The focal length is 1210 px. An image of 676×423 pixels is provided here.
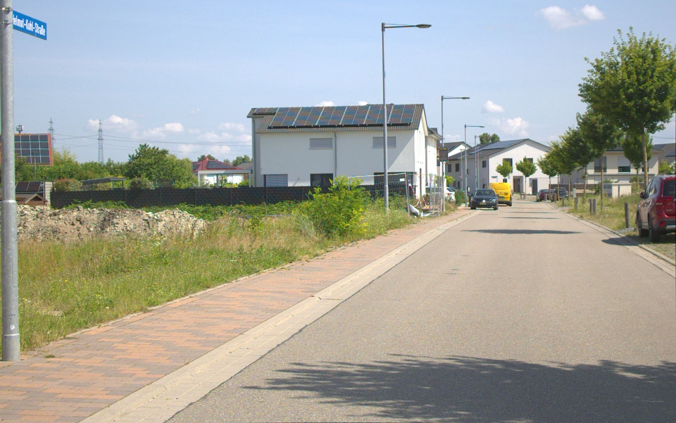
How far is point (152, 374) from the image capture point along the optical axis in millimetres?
9621

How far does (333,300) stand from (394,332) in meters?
3.27

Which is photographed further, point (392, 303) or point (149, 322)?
point (392, 303)

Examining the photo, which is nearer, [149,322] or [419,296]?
[149,322]

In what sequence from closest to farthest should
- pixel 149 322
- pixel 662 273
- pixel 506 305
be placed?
1. pixel 149 322
2. pixel 506 305
3. pixel 662 273

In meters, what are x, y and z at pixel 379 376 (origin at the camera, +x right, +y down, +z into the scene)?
(0.36, 1.36, 9.79)

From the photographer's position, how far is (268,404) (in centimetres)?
855

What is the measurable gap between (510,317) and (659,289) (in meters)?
4.75

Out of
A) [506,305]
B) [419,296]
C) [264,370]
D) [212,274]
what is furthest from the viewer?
[212,274]

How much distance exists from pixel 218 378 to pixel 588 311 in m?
6.58

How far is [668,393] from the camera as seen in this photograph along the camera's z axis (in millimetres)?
9106

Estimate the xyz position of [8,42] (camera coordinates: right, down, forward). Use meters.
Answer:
(-2.66, -1.33, 9.80)

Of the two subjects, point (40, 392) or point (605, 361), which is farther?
point (605, 361)

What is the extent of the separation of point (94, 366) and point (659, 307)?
8.19 meters

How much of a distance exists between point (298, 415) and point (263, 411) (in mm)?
275

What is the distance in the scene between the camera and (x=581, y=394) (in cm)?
904

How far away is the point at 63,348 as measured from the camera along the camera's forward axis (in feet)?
35.9

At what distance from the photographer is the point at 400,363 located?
10.5 metres

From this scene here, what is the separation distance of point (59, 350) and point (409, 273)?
10493 mm

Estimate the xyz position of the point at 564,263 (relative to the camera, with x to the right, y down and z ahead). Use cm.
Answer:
(437, 107, 2309)

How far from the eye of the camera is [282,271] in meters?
20.5

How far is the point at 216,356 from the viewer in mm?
10573

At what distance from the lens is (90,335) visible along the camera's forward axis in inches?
469
